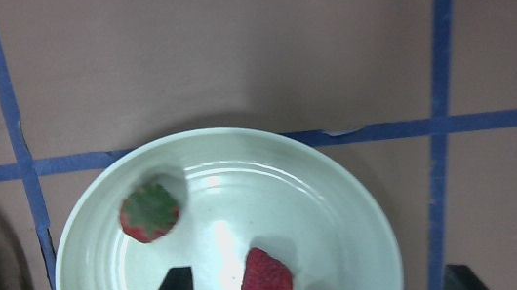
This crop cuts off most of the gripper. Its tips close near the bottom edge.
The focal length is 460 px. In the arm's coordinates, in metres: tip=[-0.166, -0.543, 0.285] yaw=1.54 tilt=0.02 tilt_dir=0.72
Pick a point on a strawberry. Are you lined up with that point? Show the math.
Strawberry: pixel (267, 279)
Going straight down, the gripper lands at: (305, 195)
Offset right in the image: about -0.023 m
Offset up in the image: about -0.048 m
Image right, in the arm's axes = (cos(yaw), sin(yaw)) = (cos(1.54), sin(1.54)) = (0.031, 1.000)
Image up, in the arm's axes = (-sin(yaw), cos(yaw)) = (-1.000, 0.031)
Move = offset right * image right + offset up * image up = -0.023 * (0.031, 1.000) + (-0.048) * (-1.000, 0.031) = (0.047, -0.024) m
Target = tip + move = (-0.166, -0.543) + (0.047, -0.024) = (-0.119, -0.567) m
Distance to move = sqrt(0.047^2 + (-0.024)^2) = 0.053 m
Lined up (within 0.02 m)? 0.053 >= 0.02, so no
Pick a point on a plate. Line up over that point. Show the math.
Plate: pixel (250, 187)
Going straight down, the gripper lands at: (305, 195)
Offset right in the image: about -0.033 m
Offset up in the image: about 0.005 m
Image right, in the arm's axes = (cos(yaw), sin(yaw)) = (cos(1.54), sin(1.54)) = (0.031, 1.000)
Image up, in the arm's axes = (-sin(yaw), cos(yaw)) = (-1.000, 0.031)
Move = offset right * image right + offset up * image up = -0.033 * (0.031, 1.000) + 0.005 * (-1.000, 0.031) = (-0.006, -0.033) m
Target = tip + move = (-0.166, -0.543) + (-0.006, -0.033) = (-0.172, -0.576) m
Distance to move = sqrt((-0.006)^2 + (-0.033)^2) = 0.034 m
Lined up before the move (within 0.02 m)? 0.034 >= 0.02, so no
